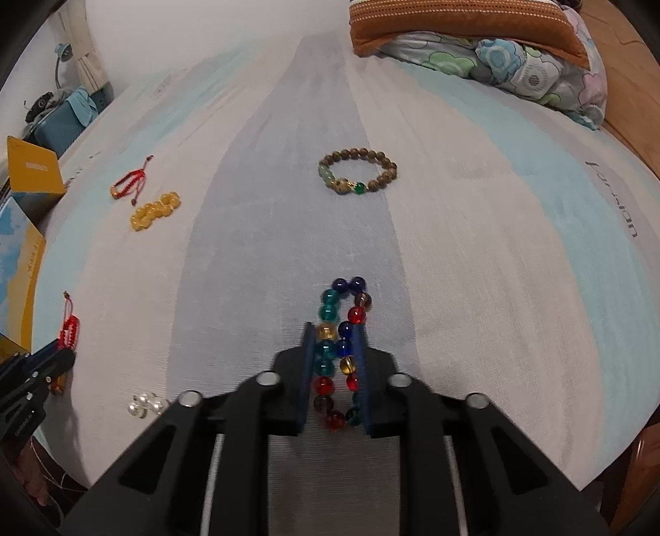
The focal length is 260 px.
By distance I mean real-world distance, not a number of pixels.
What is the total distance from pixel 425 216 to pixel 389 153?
84mm

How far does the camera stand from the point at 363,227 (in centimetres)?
16.7

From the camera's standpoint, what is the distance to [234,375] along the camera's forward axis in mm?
121

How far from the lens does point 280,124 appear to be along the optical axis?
269 mm

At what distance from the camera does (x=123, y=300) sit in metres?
0.149

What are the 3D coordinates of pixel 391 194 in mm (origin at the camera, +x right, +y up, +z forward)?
(46, 56, 184)

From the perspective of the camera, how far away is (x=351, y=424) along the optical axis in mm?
104

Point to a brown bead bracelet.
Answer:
(356, 169)

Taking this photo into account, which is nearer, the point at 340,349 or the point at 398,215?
the point at 340,349

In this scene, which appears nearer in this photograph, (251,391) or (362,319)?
(251,391)

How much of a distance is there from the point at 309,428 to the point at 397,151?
0.230 meters

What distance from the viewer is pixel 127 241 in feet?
0.598

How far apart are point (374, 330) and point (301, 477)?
8.6 centimetres

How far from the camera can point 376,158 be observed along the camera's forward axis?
0.203 meters

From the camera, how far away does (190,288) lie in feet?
0.496

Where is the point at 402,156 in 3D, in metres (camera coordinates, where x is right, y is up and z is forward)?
(0.066, 0.103, 0.212)

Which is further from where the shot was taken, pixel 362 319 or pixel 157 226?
pixel 157 226

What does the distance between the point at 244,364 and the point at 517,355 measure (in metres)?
0.153
